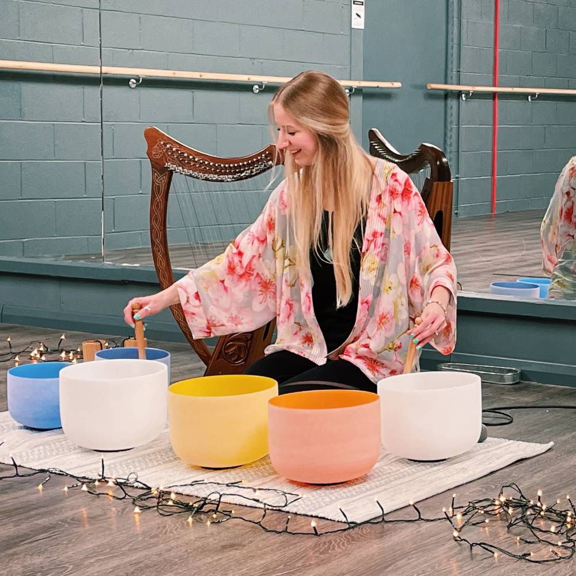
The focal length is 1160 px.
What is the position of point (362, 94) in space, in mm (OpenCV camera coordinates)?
(232, -602, 3617)

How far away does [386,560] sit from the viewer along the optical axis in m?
1.89

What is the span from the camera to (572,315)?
3346 millimetres

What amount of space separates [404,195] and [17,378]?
3.22 ft

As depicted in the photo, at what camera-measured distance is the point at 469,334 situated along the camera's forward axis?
11.7 feet

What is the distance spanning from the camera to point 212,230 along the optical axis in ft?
13.6

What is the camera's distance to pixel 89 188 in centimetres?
468

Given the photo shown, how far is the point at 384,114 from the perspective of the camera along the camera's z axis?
3.58m

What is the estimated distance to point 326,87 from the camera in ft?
8.59

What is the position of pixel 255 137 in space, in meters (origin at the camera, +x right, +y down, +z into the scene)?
(-0.12, -0.54, 4.21)

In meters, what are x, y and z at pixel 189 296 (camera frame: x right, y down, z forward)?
(-0.24, 0.02, 2.79)

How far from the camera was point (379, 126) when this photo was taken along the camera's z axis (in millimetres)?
3637

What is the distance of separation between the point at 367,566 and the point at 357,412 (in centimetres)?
40

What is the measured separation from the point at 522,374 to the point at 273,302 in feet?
3.20

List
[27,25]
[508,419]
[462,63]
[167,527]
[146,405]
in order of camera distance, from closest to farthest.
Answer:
1. [167,527]
2. [146,405]
3. [508,419]
4. [462,63]
5. [27,25]

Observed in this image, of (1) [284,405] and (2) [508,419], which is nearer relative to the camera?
(1) [284,405]

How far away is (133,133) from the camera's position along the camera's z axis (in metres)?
4.53

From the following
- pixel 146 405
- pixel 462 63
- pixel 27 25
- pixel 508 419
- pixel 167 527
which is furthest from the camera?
pixel 27 25

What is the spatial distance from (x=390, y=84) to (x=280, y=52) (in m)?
0.67

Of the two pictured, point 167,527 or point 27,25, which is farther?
point 27,25

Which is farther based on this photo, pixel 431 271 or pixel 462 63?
pixel 462 63

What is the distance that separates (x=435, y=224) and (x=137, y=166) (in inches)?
63.4

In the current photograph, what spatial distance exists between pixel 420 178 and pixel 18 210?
2.22m
